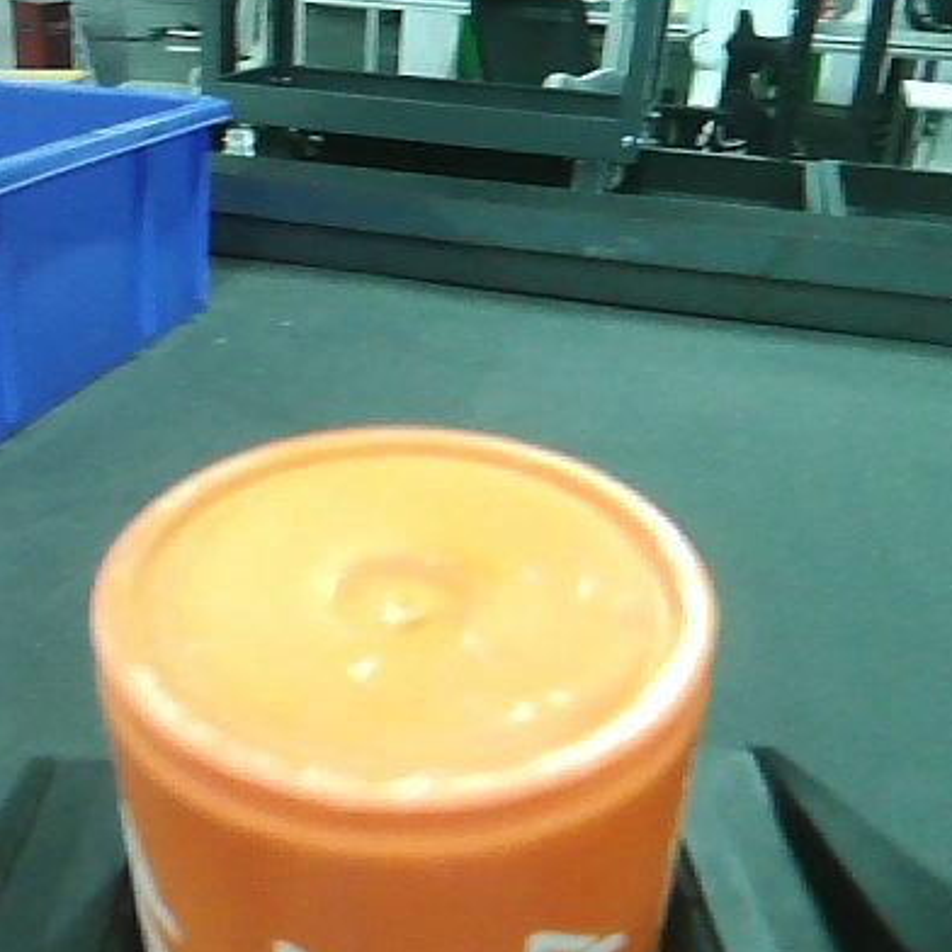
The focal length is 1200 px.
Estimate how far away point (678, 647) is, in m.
0.080
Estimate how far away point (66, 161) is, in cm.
75.6
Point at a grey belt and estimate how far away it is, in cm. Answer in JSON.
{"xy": [870, 523], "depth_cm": 71.8}
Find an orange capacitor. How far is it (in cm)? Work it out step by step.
Pixel: (399, 690)
Edge pixels: (117, 778), (688, 778)
Size in the image = 688 − 117 = 571 px
Physical size ≈ 3.8 cm
Distance from the camera = focal length × physical size ÷ size in the image = 1200 × 3.8 ÷ 571 = 8.0 cm
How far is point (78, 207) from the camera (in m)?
0.789
